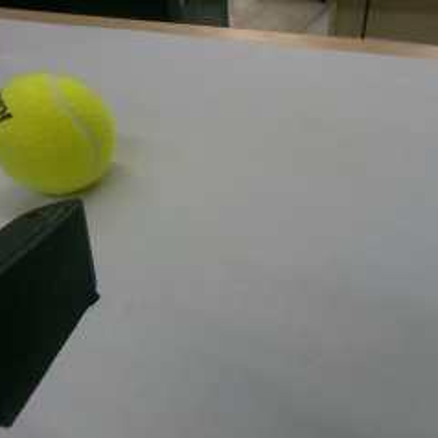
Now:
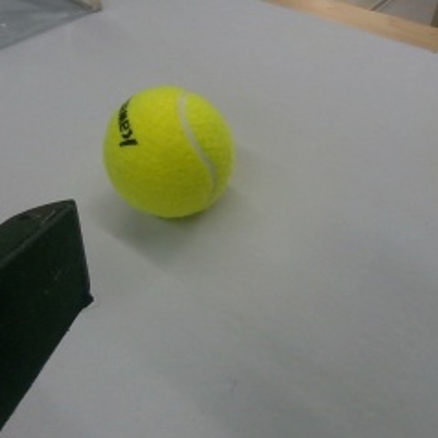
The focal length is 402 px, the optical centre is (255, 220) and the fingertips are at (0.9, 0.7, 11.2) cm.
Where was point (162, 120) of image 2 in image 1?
[33, 93]
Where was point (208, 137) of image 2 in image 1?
[80, 105]
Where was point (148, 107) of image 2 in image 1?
[19, 85]
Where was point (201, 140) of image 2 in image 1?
[73, 108]
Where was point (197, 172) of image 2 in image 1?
[74, 135]
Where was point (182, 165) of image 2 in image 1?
[58, 130]
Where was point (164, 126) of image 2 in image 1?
[36, 97]
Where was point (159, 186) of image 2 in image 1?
[39, 152]
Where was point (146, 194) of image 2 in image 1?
[29, 162]
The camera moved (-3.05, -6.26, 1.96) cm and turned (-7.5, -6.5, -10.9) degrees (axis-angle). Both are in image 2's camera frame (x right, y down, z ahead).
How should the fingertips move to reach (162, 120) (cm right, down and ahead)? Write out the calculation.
In image 1: (33, 93)
Lens distortion: small
With the camera's turn undone = (33, 93) rotated by (7.5, 6.5, 10.9) degrees = (111, 4)
Shift in y = 4 - 120 = -116 px
Pixels from centre = 4 - 220 = -216 px
Depth = (focal length × move down - pixels from centre × move ahead) / shift = (402 × (-6.26) - (-216) × 1.96) / (-116) = (-2516.52 - (-423.36)) / (-116) = -2093.16 / (-116) = 18.0 cm
Right of the camera = (x - centre x) × depth / focal length = (162 - 255) × 18.0 / 402 = -4.2 cm
Down from the camera = (y - centre y) × depth / focal length = (120 - 220) × 18.0 / 402 = -4.5 cm
From the fingertips = (right, down, depth) - fingertips = (-4.2, -4.5, 18.0) - (0.9, 0.7, 11.2) = (-5.1, -5.2, 6.8) cm
Between the fingers? no
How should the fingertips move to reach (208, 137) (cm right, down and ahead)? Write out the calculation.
In image 1: (80, 105)
Lens distortion: small
With the camera's turn undone = (80, 105) rotated by (7.5, 6.5, 10.9) degrees = (154, 24)
Shift in y = 24 - 137 = -113 px
Pixels from centre = 24 - 220 = -196 px
Depth = (focal length × move down - pixels from centre × move ahead) / shift = (402 × (-6.26) - (-196) × 1.96) / (-113) = (-2516.52 - (-384.16)) / (-113) = -2132.36 / (-113) = 18.9 cm
Right of the camera = (x - centre x) × depth / focal length = (208 - 255) × 18.9 / 402 = -2.2 cm
Down from the camera = (y - centre y) × depth / focal length = (137 - 220) × 18.9 / 402 = -3.9 cm
From the fingertips = (right, down, depth) - fingertips = (-2.2, -3.9, 18.9) - (0.9, 0.7, 11.2) = (-3.1, -4.6, 7.7) cm
Between the fingers? no
